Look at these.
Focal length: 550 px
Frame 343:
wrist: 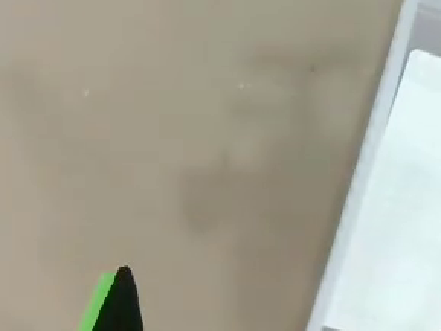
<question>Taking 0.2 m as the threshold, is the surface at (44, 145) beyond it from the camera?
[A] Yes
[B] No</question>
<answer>A</answer>
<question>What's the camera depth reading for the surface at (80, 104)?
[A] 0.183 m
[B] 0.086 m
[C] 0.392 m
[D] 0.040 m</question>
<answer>C</answer>
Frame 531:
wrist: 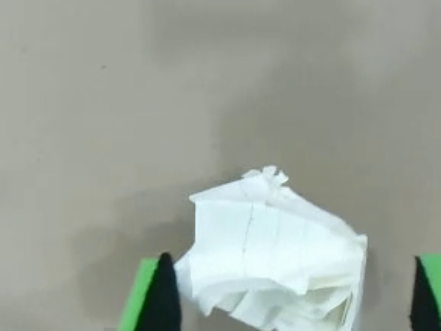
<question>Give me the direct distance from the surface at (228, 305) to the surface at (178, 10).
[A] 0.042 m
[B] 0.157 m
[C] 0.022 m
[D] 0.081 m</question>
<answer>D</answer>
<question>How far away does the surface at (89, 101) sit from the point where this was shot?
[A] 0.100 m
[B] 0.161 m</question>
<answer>B</answer>
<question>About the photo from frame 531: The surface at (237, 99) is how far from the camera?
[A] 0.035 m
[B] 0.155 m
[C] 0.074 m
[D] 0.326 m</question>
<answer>B</answer>
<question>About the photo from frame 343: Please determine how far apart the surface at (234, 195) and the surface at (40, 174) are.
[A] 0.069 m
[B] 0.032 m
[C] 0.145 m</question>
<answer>C</answer>
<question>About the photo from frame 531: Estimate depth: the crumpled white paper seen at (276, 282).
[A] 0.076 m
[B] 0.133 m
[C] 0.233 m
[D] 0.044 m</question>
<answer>B</answer>
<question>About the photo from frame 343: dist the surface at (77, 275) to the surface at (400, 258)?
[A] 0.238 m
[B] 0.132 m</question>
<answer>A</answer>
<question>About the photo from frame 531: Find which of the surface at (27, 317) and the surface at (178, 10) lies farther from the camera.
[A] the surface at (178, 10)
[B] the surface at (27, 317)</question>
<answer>B</answer>
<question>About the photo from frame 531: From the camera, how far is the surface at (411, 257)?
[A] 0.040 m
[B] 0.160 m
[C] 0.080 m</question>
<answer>B</answer>
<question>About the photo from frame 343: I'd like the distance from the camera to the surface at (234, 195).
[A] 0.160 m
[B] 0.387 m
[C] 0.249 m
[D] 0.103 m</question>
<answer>B</answer>
